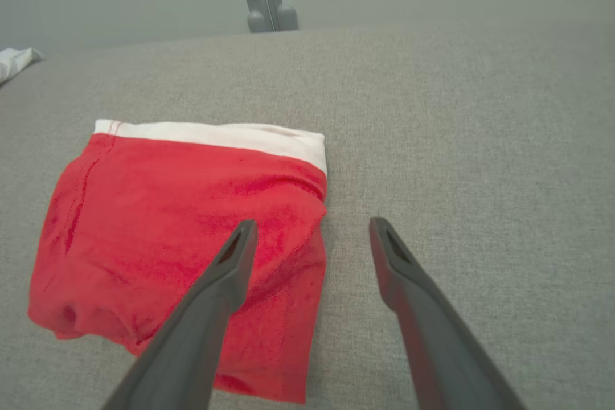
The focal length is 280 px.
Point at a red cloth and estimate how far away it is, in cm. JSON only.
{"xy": [165, 227], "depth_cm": 15.7}
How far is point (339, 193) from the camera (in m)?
0.200
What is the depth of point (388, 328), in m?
0.160
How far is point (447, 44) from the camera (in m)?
0.268
